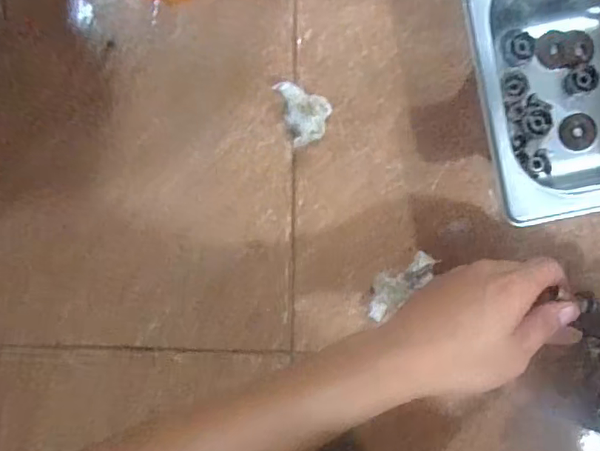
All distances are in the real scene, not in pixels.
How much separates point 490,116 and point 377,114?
0.12 m

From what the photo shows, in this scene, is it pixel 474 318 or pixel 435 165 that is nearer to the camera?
pixel 474 318

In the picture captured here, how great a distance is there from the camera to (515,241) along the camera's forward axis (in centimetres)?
39.6

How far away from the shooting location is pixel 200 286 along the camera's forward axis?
0.44 metres

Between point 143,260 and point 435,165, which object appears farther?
point 143,260

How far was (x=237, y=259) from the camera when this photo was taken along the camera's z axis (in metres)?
0.44

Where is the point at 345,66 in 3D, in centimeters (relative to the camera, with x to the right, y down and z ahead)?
(3.8, -12.6, 42.2)

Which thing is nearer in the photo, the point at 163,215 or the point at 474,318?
the point at 474,318

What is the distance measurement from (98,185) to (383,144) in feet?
0.77

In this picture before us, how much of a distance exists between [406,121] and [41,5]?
0.30 metres

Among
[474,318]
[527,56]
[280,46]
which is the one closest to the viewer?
[474,318]

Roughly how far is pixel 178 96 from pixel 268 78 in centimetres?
7.4

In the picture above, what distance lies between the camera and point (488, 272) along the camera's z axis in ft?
1.03

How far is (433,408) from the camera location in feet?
1.35

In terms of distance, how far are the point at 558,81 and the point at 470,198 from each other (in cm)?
11.5

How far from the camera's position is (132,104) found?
0.45m

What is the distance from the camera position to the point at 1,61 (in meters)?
0.46

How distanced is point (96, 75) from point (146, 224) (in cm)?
12.5

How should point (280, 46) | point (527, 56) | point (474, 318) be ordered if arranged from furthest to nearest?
point (280, 46) > point (527, 56) > point (474, 318)

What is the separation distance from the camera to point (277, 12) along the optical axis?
1.407 ft

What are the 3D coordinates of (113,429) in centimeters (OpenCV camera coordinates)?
(-15.0, 16.9, 44.6)

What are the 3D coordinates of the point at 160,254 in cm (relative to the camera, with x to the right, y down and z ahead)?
(-11.2, 2.5, 44.9)

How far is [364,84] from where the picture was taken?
0.42 metres
